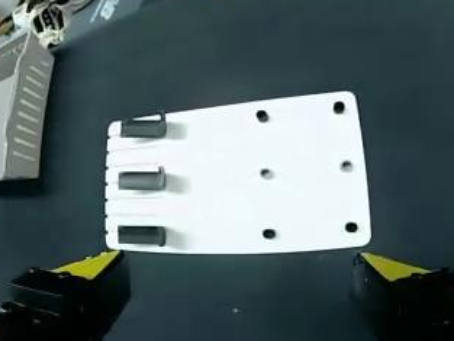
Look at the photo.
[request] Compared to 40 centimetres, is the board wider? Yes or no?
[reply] No.
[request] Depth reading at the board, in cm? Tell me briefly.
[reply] It's roughly 31.8 centimetres from the lens.
